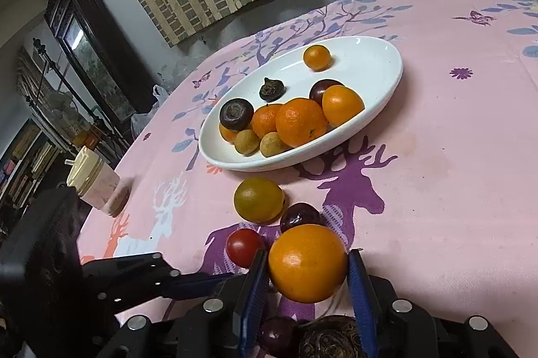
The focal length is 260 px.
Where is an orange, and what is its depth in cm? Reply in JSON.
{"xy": [308, 257], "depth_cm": 10.7}
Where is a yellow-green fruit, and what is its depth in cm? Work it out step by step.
Pixel: (258, 197)
Endpoints: (251, 221), (265, 178)
Span in the image = sqrt((265 - 251)^2 + (221 - 178)^2) = 45 px
Real span: about 3.6 cm
Distance = focal length * real span / span in the image = 260 * 3.6 / 45 = 20.8 cm
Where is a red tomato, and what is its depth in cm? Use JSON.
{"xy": [244, 241], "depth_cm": 18.2}
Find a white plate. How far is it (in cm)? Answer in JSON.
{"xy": [366, 64], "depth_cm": 29.5}
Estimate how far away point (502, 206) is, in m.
0.14
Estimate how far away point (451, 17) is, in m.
0.31
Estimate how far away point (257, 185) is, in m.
0.20
